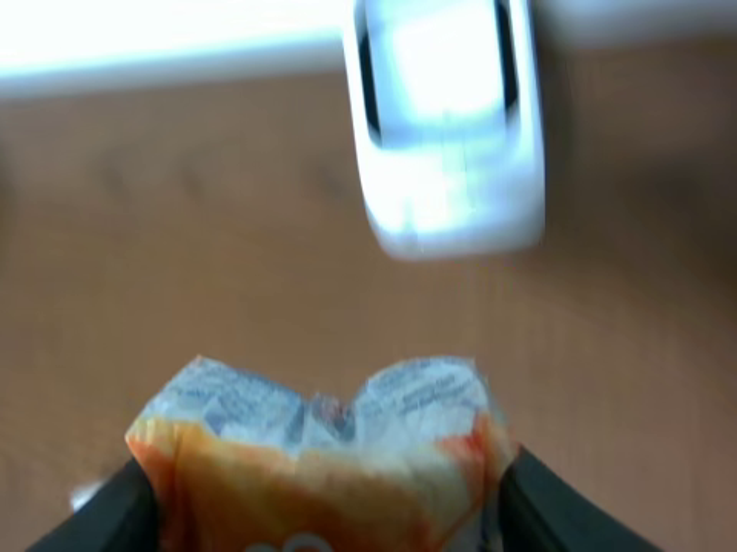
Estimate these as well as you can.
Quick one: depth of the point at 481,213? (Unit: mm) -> 244 millimeters from the camera.
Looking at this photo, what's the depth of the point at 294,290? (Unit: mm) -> Around 311 millimeters.
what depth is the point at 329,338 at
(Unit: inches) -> That's 11.7 inches.
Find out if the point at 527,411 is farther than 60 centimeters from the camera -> no
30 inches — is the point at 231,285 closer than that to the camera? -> yes
